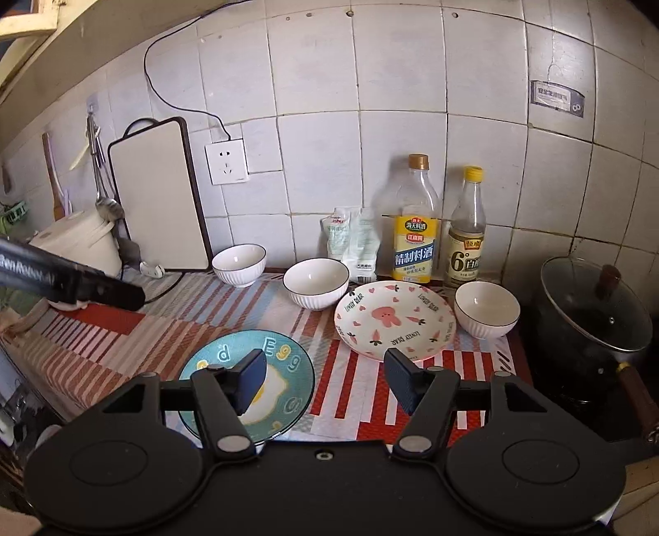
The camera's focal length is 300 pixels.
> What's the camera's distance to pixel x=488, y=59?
~350 millimetres
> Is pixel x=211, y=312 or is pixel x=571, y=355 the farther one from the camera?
pixel x=211, y=312
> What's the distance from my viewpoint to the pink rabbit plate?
~504 millimetres
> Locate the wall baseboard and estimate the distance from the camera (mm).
can't see any wall baseboard
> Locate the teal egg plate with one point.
x=288, y=391
